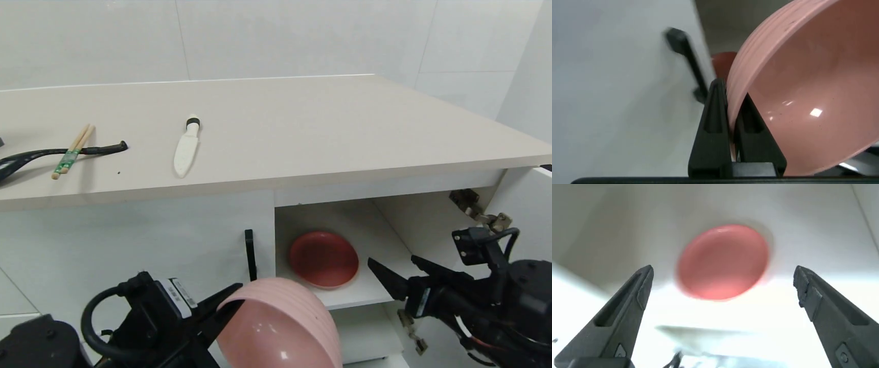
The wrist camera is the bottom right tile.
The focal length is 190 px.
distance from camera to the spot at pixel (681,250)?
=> About 376 millimetres.
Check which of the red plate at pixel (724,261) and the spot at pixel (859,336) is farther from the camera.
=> the red plate at pixel (724,261)
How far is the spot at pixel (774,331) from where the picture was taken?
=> Somewhere near 258 millimetres.
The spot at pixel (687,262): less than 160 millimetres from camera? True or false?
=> false
